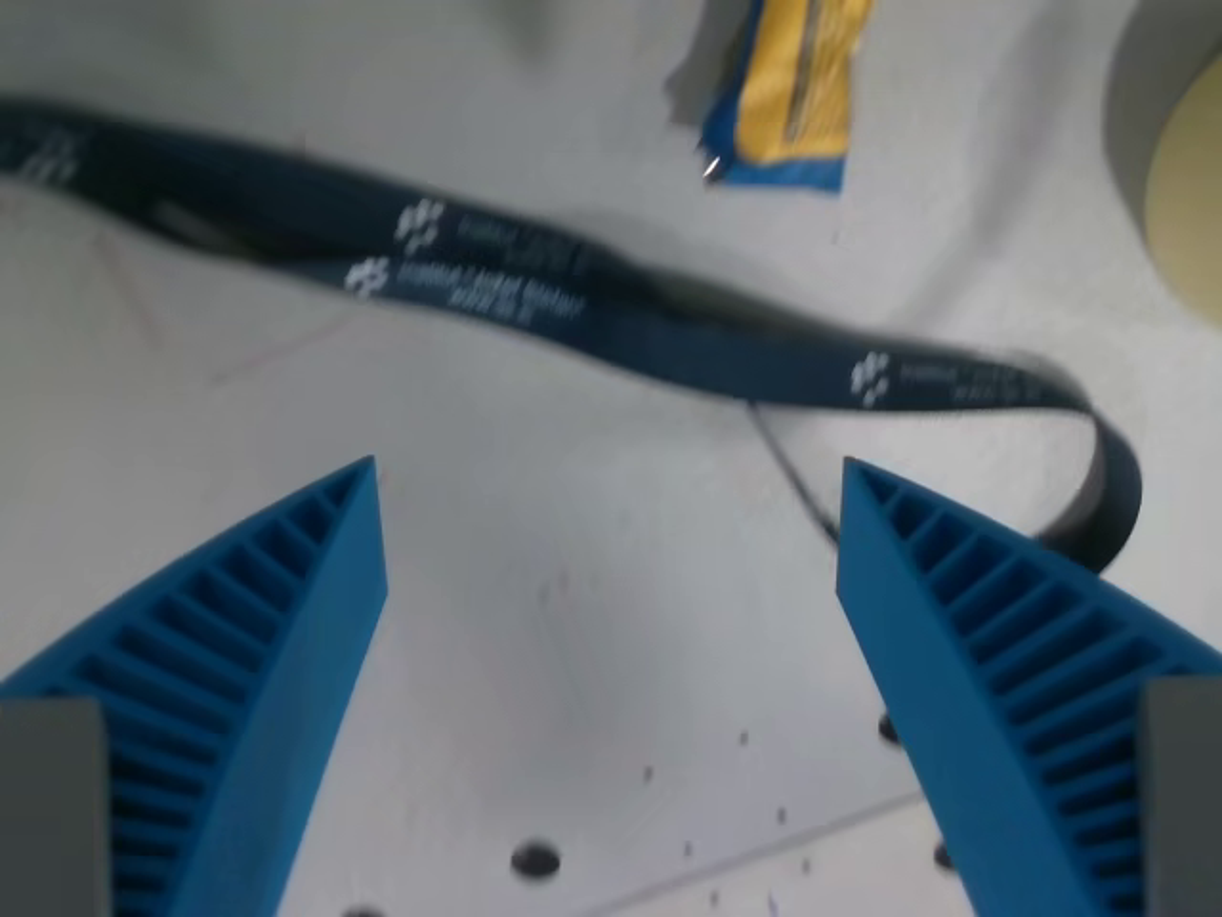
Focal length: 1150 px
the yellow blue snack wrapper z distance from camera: 28.8 cm
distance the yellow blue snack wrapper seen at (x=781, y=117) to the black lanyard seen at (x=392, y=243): 11.2 cm
